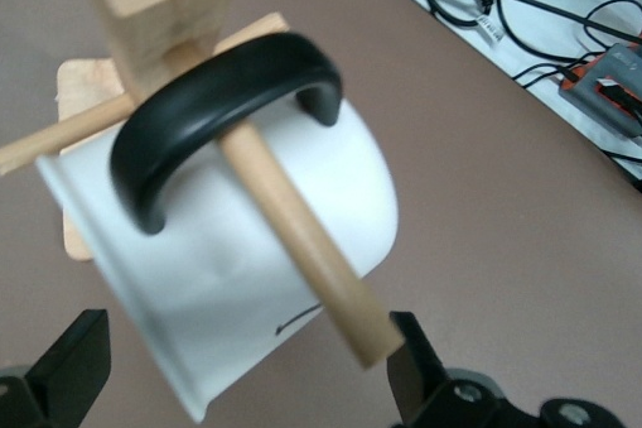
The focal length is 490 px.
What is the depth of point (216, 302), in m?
0.125
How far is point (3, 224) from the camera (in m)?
0.381
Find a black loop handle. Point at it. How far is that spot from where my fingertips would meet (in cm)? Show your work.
Where the fingertips would meet: pixel (248, 339), depth ≈ 16.4 cm
Black loop handle: pixel (226, 89), depth ≈ 10.1 cm
Forward = object depth − fingertip depth = 10.1 − 16.4 = -6.3 cm
Right of the fingertips ≈ 0.0 cm
Down from the fingertips ≈ -7.6 cm
Distance = √(forward² + right² + down²) = √((-6.3)² + 0.0² + (-7.6)²) = 9.9 cm
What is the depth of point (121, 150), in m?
0.103
